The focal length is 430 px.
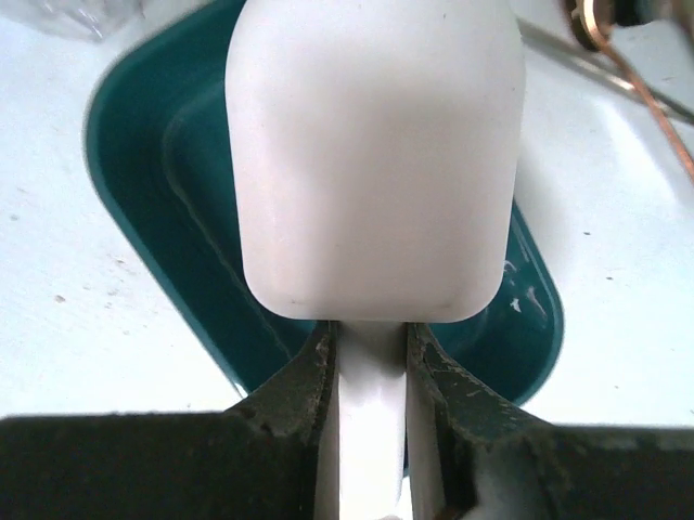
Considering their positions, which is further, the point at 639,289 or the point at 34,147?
the point at 639,289

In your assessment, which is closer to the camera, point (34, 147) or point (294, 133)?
point (294, 133)

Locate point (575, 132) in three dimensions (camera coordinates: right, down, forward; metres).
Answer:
(0.145, -0.082, 0.267)

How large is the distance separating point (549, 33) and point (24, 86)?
0.977ft

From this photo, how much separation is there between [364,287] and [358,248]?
11 millimetres

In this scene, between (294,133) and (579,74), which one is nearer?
(294,133)

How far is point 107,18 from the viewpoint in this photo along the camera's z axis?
223mm

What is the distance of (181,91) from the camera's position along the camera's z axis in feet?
0.692

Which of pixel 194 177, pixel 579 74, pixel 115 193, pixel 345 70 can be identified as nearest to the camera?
pixel 345 70

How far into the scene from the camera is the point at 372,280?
108 millimetres

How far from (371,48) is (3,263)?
254 mm

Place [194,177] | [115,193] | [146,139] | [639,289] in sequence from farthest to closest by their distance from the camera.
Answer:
1. [639,289]
2. [194,177]
3. [146,139]
4. [115,193]

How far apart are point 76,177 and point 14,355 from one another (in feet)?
0.375

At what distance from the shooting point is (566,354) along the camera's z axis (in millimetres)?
296

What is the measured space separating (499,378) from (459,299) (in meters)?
0.154

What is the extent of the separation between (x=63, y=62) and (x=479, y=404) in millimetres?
265

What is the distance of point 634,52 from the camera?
262 millimetres

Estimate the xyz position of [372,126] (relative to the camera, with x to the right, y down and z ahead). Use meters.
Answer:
(0.006, -0.031, 0.097)

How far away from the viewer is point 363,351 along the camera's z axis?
0.128m

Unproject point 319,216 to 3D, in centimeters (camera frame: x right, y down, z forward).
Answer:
(-0.7, -1.1, 10.3)

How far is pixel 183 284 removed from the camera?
0.674 feet

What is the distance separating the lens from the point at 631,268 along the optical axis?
11.45 inches

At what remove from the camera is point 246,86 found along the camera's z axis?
0.095 metres
